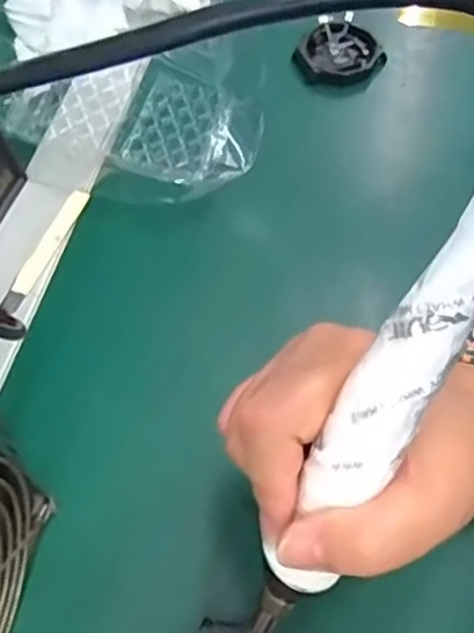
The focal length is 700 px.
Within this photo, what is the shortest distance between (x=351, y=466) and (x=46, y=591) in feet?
0.637

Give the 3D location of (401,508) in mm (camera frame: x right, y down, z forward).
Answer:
(48, 55, 202)

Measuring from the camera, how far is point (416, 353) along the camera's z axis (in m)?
0.181

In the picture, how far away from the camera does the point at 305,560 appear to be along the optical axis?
0.662ft

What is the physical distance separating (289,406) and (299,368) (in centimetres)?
1.4

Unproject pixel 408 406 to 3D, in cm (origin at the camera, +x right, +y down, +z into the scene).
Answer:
(4.6, 2.4, 18.8)

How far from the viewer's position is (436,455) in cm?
21.4

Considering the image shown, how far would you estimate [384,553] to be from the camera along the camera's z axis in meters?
0.197

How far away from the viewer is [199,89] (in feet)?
1.298

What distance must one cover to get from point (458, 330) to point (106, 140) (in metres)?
0.275

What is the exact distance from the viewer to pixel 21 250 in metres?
0.381

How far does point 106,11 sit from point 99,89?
8.5 cm

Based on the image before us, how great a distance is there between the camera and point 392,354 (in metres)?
0.185

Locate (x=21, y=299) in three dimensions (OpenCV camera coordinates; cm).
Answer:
(-11.0, -0.9, 36.5)

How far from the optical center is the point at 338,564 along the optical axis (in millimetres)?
200

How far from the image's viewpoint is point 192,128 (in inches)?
15.64
